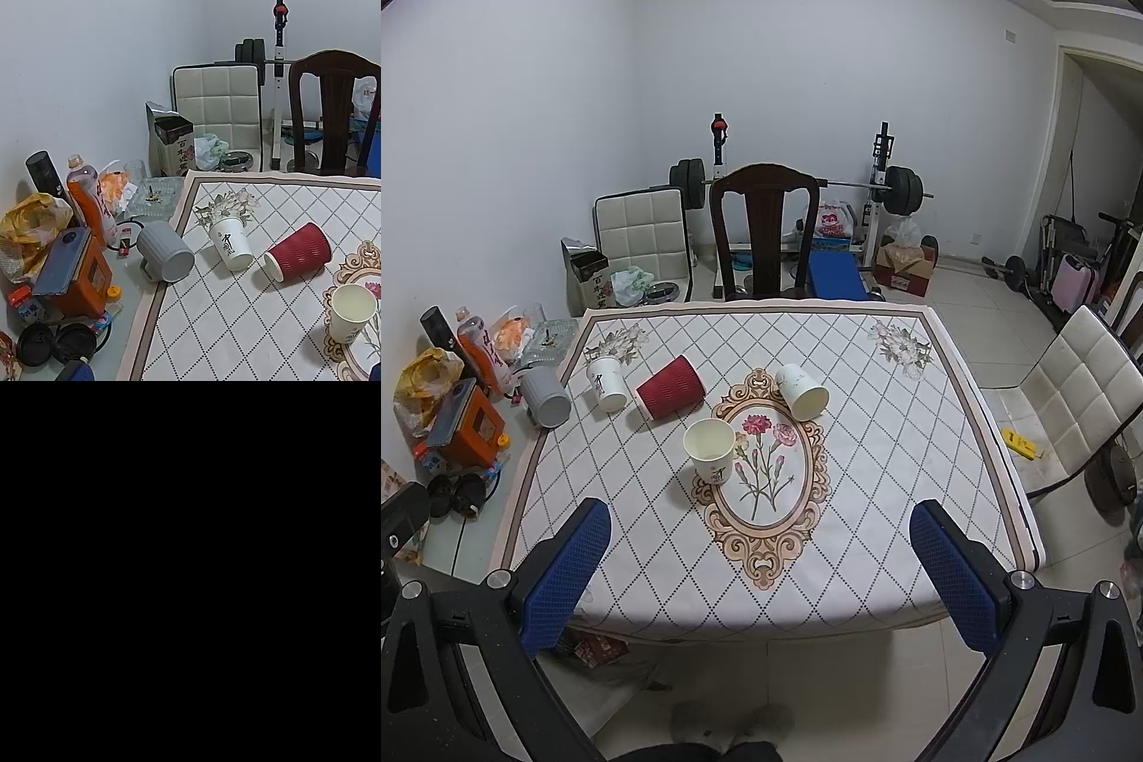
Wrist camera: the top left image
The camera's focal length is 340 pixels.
The yellow plastic bag at x=30, y=230 and the cream paper cup at x=352, y=312: which is further from the camera?
the yellow plastic bag

Point x=161, y=200 and the red corrugated paper cup at x=298, y=253: which is further from the camera?
point x=161, y=200

The grey ribbed mug at x=165, y=253 and point x=182, y=345: which is further from the camera?
the grey ribbed mug at x=165, y=253

The orange box at x=76, y=285 and point x=193, y=82: which is further from the camera?
point x=193, y=82

Point x=158, y=70 and point x=4, y=307: which is further from the camera?
point x=158, y=70

Point x=328, y=113 and point x=79, y=359: which is further from the camera?
point x=328, y=113

Say how far the cream paper cup at x=352, y=312 is from the yellow plastic bag at x=30, y=230. Round it. Spell it out.
fifty-seven centimetres

